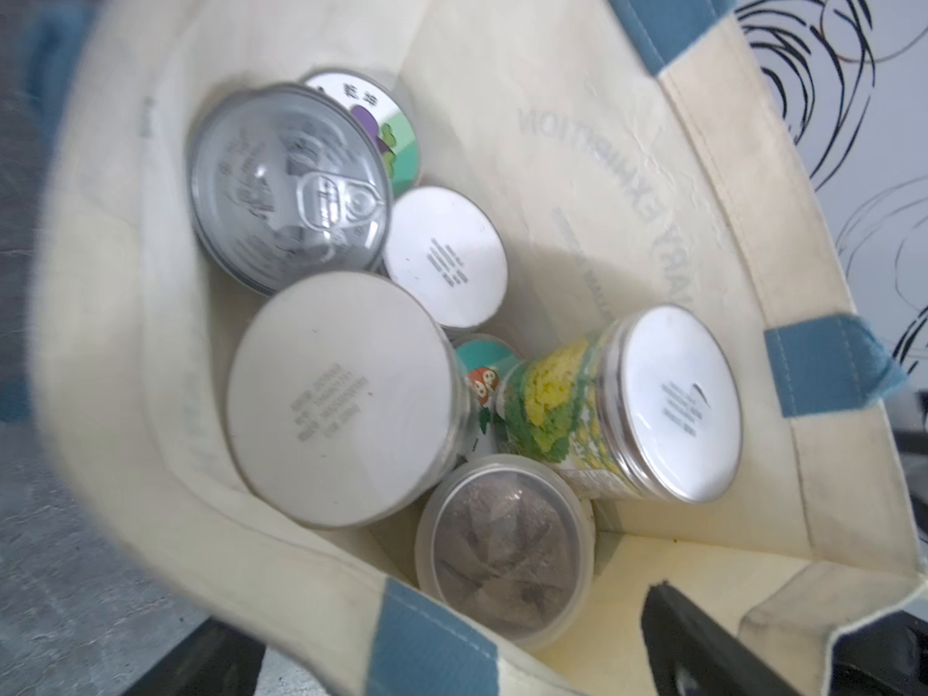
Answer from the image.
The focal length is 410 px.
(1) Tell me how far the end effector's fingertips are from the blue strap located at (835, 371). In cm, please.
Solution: 18.0cm
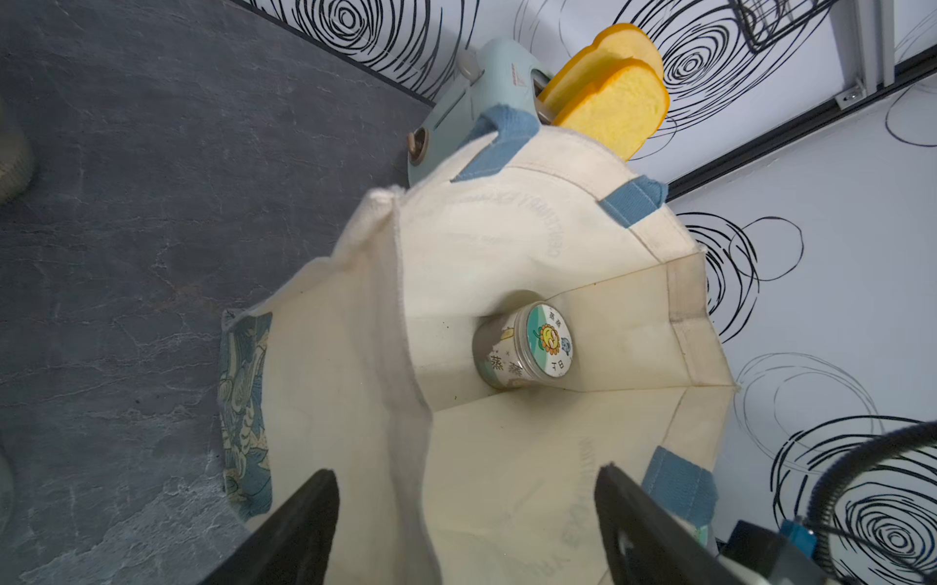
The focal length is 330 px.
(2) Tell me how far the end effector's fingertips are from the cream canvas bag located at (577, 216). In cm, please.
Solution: 22.2cm
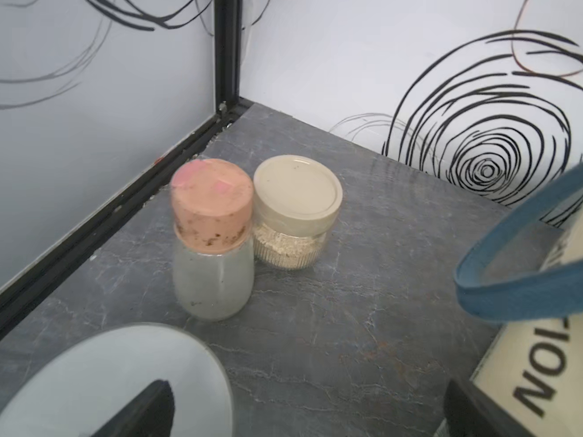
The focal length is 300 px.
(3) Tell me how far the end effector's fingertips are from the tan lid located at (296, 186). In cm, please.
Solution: 18.2cm
